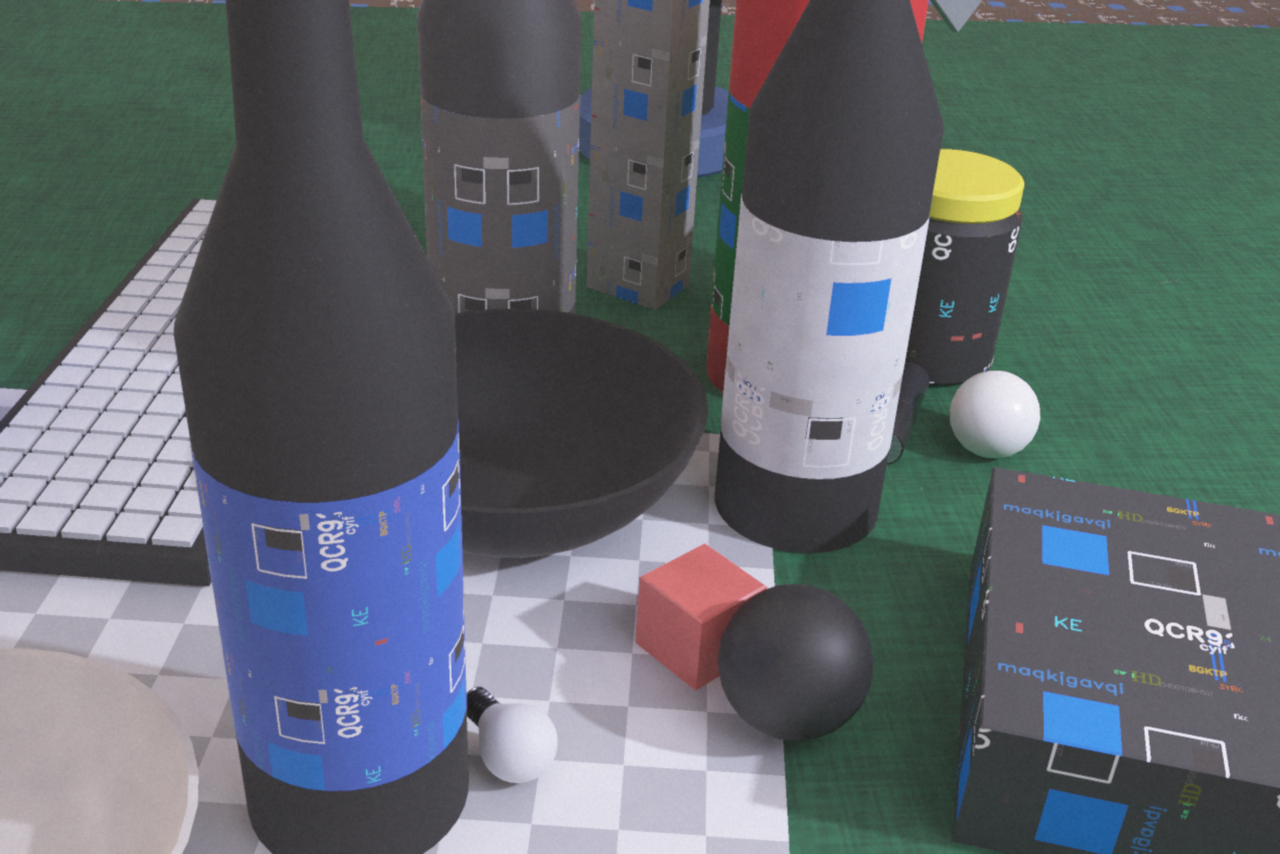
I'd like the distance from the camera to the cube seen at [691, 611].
Maybe 515 mm.
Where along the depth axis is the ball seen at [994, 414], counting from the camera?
The camera is 653 mm from the ball seen at [994, 414].
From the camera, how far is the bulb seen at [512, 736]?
Somewhere near 471 mm.
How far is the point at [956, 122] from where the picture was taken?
The camera is 1091 mm from the point at [956, 122].
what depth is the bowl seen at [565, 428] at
664 mm.
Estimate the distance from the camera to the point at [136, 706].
Close to 462 mm.
